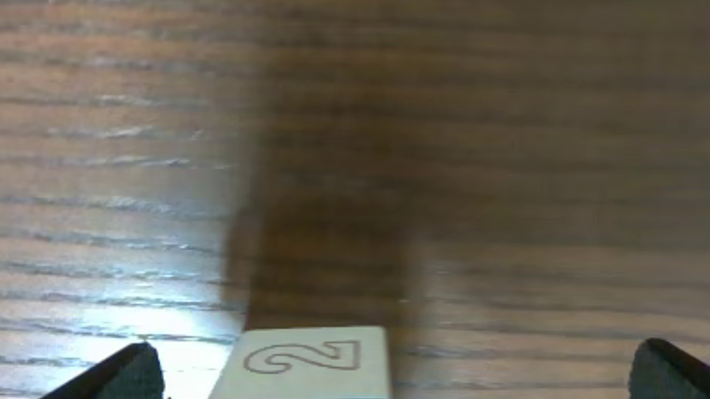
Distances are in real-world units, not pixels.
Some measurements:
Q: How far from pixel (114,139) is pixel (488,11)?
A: My estimate is 7.7 cm.
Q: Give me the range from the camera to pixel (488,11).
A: The depth is 11.1 cm.
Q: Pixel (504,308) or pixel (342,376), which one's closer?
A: Pretty sure it's pixel (342,376).
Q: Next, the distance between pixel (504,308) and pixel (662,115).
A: 5.0 cm or so.
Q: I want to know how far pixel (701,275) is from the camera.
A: I'd estimate 11.8 cm.
